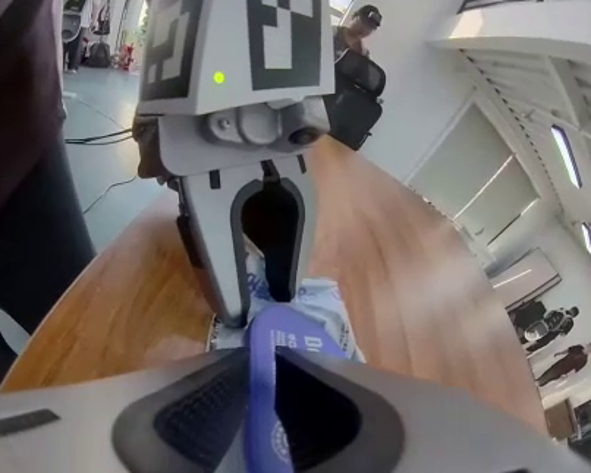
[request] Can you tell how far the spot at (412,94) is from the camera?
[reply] 304.4 cm
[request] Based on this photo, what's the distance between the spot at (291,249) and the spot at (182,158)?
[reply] 10.3 cm
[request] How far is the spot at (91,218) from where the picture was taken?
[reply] 86.1 cm
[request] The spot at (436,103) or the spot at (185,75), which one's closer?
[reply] The spot at (185,75)
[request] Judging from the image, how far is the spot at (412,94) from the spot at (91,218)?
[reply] 424.4 cm
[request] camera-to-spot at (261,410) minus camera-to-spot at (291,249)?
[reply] -6.1 cm
